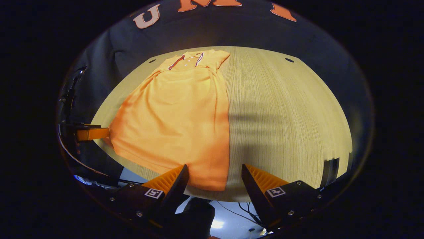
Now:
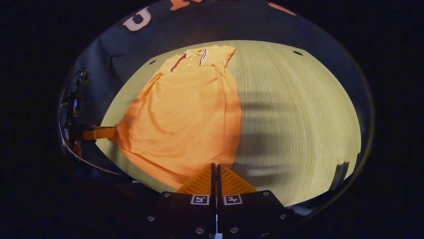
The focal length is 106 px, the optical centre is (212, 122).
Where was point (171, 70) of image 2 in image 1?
[169, 69]
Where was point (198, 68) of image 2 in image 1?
[194, 68]
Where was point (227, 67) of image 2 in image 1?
[219, 69]
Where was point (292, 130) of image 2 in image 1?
[273, 121]
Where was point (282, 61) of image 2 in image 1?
[272, 66]
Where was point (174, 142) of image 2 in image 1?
[165, 127]
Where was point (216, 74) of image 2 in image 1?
[209, 74]
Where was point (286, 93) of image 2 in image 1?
[270, 92]
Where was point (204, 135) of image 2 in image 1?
[192, 122]
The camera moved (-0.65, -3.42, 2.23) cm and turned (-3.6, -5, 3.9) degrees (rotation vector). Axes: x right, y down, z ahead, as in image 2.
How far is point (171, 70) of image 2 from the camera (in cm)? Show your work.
Same point in image 1: (169, 69)
Lens distortion: too large to triangulate
Depth by eye ≈ 30.8 cm
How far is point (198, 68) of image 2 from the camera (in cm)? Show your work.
Same point in image 1: (194, 68)
Lens distortion: too large to triangulate
Depth by eye ≈ 28.0 cm
